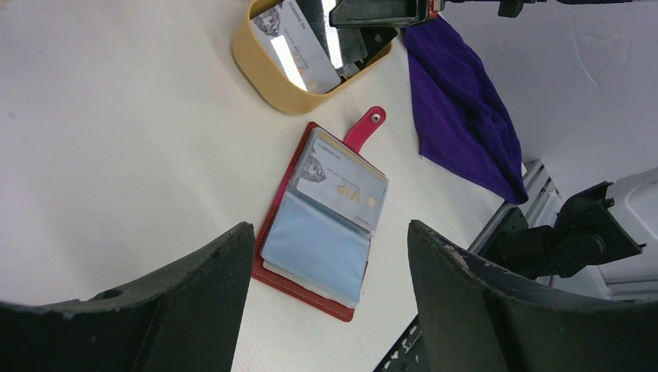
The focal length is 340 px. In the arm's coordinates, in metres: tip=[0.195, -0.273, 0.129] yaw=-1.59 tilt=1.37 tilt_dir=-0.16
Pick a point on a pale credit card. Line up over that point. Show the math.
Pale credit card: at (341, 181)
Going straight down, the gripper lands at: (234, 272)
Offset right in the picture: about 0.081 m
Offset up in the picture: about 0.087 m
Picture right, in the arm's axes = (cos(yaw), sin(yaw)) = (cos(-1.59), sin(-1.59)) = (-0.019, -1.000)
Picture up, in the arm's axes = (-sin(yaw), cos(yaw)) = (1.000, -0.019)
Move = offset right * picture right + offset up * picture up = 0.081 * (-0.019, -1.000) + 0.087 * (1.000, -0.019) = (0.085, -0.083) m
Goal = tip + move = (0.195, -0.273) + (0.085, -0.083) = (0.280, -0.356) m
Length of the move = sqrt(0.085^2 + (-0.083)^2) = 0.119 m
Lined up to begin with (within 0.02 m)? 0.119 >= 0.02, so no
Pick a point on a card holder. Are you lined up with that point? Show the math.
Card holder: at (325, 265)
Going straight down, the gripper lands at: (234, 272)
Offset right in the picture: about 0.072 m
Offset up in the picture: about 0.012 m
Picture right, in the arm's axes = (cos(yaw), sin(yaw)) = (cos(-1.59), sin(-1.59)) = (-0.019, -1.000)
Picture up, in the arm's axes = (-sin(yaw), cos(yaw)) = (1.000, -0.019)
Move = offset right * picture right + offset up * picture up = 0.072 * (-0.019, -1.000) + 0.012 * (1.000, -0.019) = (0.011, -0.072) m
Goal = tip + move = (0.195, -0.273) + (0.011, -0.072) = (0.206, -0.345) m
Length of the move = sqrt(0.011^2 + (-0.072)^2) = 0.073 m
Lined up (within 0.02 m)? 0.073 >= 0.02, so no
